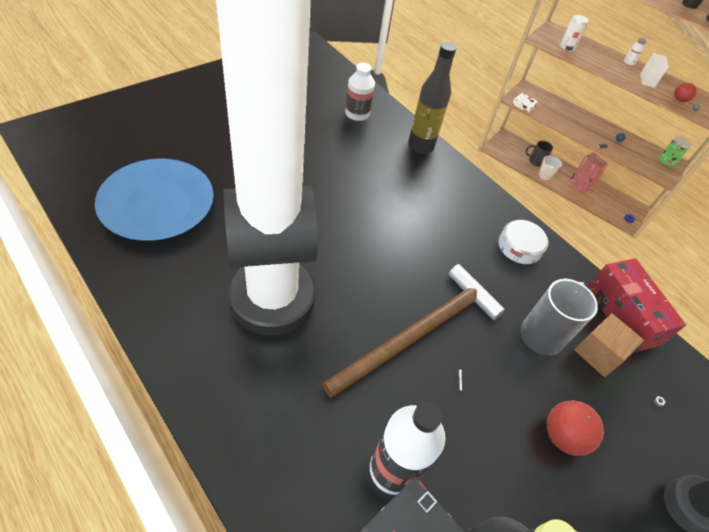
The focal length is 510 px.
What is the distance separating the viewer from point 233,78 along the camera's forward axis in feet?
1.54

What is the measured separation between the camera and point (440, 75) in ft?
3.15

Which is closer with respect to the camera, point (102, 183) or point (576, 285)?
point (576, 285)

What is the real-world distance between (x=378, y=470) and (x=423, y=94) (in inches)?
27.62

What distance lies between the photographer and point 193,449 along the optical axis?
2.235 feet

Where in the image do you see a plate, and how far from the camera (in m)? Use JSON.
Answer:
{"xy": [153, 199], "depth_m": 0.927}

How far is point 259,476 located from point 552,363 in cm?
48.9

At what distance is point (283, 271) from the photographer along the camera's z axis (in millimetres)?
713

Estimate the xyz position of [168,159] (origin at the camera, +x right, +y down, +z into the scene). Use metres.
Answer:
(-0.354, -0.203, 0.964)

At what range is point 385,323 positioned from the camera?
832 millimetres

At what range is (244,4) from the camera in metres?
0.41

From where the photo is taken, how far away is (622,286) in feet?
2.77

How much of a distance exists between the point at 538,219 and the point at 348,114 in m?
0.47

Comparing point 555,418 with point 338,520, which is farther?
point 555,418

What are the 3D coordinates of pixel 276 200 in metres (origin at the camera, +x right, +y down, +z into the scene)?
(-0.092, -0.076, 0.591)

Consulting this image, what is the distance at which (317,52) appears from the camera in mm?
1281

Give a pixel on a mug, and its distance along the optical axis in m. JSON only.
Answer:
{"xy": [553, 324], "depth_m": 0.767}

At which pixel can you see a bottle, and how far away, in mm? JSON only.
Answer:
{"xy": [432, 102], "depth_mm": 992}

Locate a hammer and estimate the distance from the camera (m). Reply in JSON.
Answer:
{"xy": [417, 330], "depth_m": 0.802}

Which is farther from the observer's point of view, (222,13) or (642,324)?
(642,324)

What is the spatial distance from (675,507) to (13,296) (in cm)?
198.6
